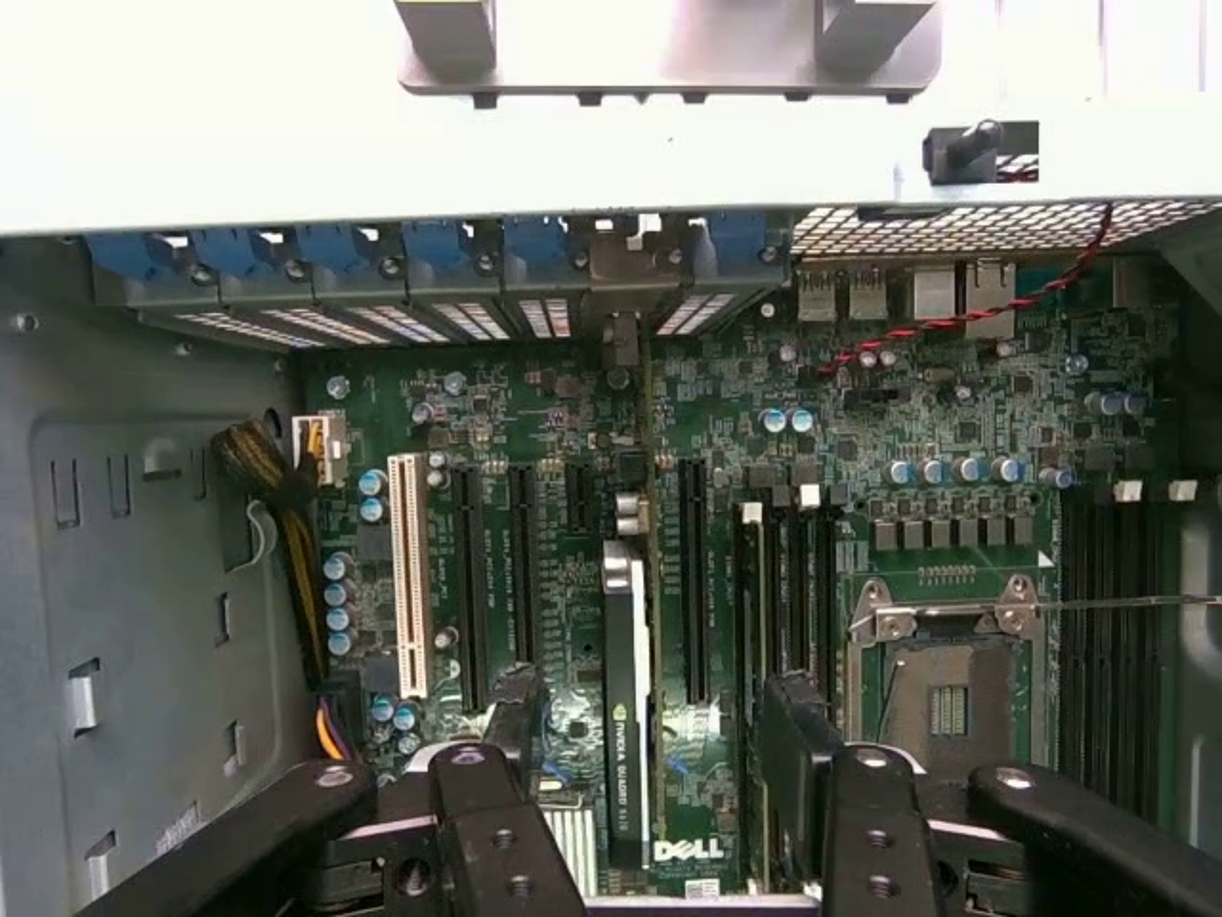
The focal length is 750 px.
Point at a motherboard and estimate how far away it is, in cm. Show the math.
Location: (676, 524)
Edges: (329, 626), (1159, 544)
Size in pixels = sqrt((1159 - 329)**2 + (626 - 544)**2) = 834 px
Physical size ~ 30.8 cm
Depth = focal length * physical size / size in pixels = 750 * 30.8 / 834 = 27.7 cm
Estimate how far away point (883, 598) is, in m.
0.279
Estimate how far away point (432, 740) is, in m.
0.276
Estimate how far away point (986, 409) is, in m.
0.276
